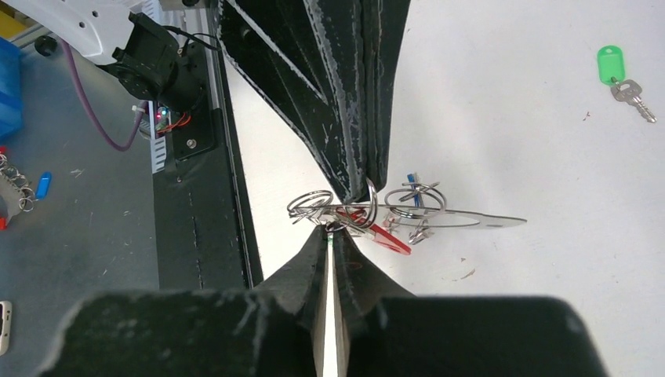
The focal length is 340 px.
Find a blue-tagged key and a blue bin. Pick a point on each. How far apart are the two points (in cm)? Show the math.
Blue-tagged key: pixel (45, 181), depth ≈ 57.6 cm
Blue bin: pixel (8, 101), depth ≈ 62.1 cm
Gap across the image ≈ 18.2 cm
Depth gap = 62.1 − 57.6 = 4.5 cm
Total distance = √(gap across the image² + depth gap²) = √(18.2² + 4.5²) = 18.7 cm
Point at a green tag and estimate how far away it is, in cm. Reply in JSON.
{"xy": [610, 55], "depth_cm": 36.8}
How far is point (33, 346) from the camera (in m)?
0.499
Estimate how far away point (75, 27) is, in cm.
36.4
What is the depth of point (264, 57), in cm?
12.9
